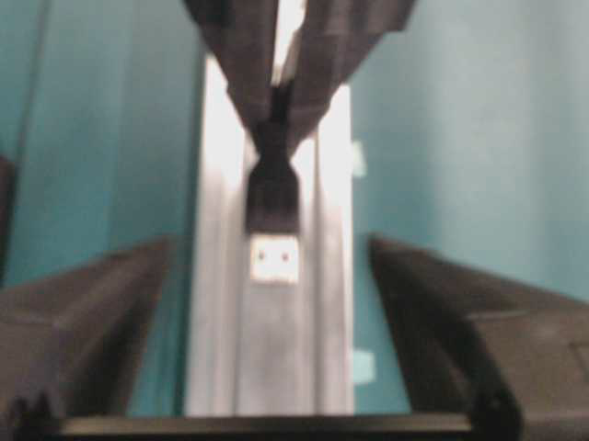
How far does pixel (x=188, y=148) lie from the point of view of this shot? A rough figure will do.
Approximately 10 inches

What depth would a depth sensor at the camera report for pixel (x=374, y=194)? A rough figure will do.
Approximately 10 inches

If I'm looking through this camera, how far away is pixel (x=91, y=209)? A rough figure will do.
Approximately 10 inches

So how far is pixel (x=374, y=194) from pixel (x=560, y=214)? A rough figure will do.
Approximately 3 inches

